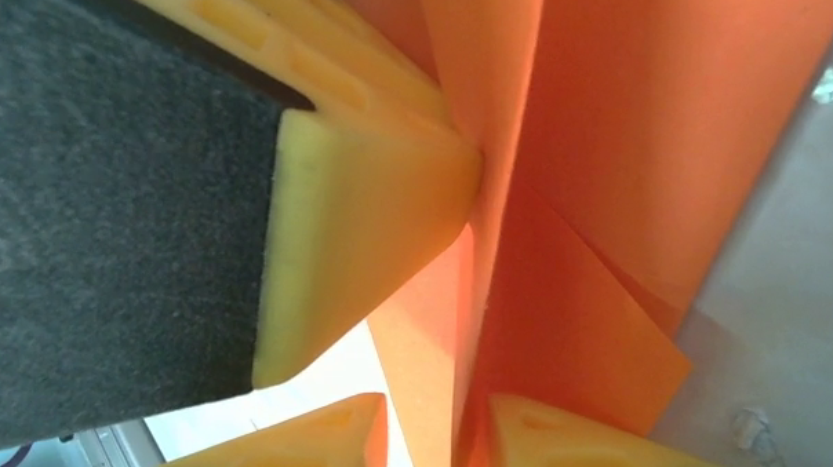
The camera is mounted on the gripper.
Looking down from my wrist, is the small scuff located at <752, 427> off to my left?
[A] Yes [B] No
B
